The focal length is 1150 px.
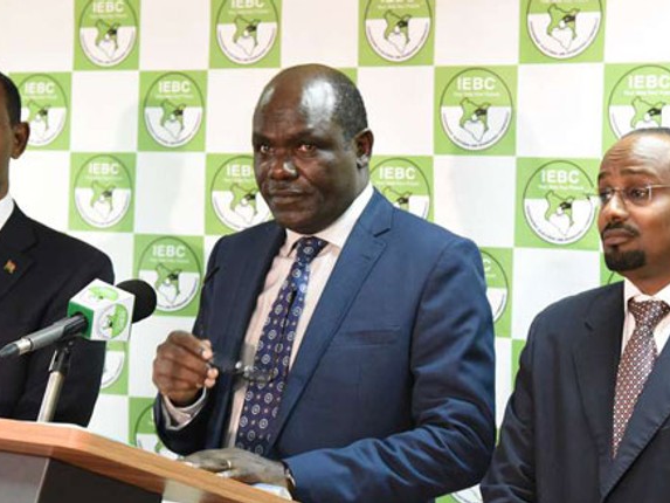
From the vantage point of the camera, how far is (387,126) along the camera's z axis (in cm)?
374

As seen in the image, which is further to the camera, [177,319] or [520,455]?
[177,319]

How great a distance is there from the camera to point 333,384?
2926 mm

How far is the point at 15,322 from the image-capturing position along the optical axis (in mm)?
3143

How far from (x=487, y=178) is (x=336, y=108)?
29.6 inches

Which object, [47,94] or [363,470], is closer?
[363,470]

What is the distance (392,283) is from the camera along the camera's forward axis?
118 inches

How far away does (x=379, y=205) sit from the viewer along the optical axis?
3146mm

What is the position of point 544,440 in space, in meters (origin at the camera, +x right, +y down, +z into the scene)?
(0.52, 0.47, 2.88)

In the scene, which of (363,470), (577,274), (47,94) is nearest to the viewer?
(363,470)

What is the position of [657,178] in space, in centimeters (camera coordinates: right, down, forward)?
(80, -18, 287)

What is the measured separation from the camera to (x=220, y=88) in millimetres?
3964

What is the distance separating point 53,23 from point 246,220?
106cm

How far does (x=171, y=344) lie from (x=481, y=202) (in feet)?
4.08

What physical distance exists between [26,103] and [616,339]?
7.82ft

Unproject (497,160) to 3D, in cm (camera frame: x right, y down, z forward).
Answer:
(51, -28, 360)

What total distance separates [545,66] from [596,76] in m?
0.16

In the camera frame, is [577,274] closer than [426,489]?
No

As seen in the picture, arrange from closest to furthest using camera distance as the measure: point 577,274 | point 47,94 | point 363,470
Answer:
point 363,470
point 577,274
point 47,94

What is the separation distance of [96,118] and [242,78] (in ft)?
1.92

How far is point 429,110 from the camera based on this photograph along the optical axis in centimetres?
370

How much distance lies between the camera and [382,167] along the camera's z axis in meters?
3.75

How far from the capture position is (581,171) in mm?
3522
